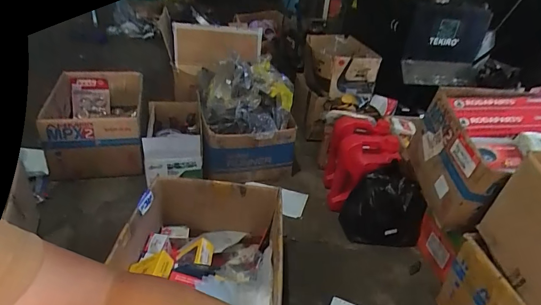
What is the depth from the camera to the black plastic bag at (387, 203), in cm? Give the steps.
Edges: (341, 206), (426, 206)
Real size across the line of sight ~ 26.8 cm
Size in pixels = 426 - 341 = 85 px
Focal length ~ 360 px
Depth = focal length * real size / size in pixels = 360 * 26.8 / 85 = 113.5 cm
